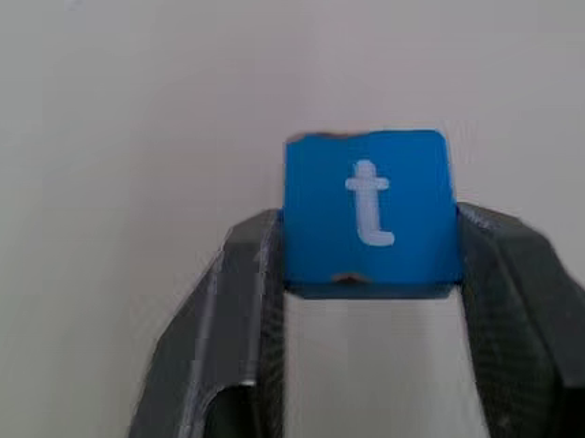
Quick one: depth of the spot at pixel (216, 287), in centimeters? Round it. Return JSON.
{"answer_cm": 7}
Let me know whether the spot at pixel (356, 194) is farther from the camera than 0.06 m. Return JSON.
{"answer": true}
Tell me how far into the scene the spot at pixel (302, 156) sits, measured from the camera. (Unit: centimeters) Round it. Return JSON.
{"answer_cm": 10}
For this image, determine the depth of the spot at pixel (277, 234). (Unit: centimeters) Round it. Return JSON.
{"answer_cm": 9}
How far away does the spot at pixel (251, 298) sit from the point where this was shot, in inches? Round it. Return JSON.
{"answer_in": 3}
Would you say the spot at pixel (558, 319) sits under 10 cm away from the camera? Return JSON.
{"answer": true}
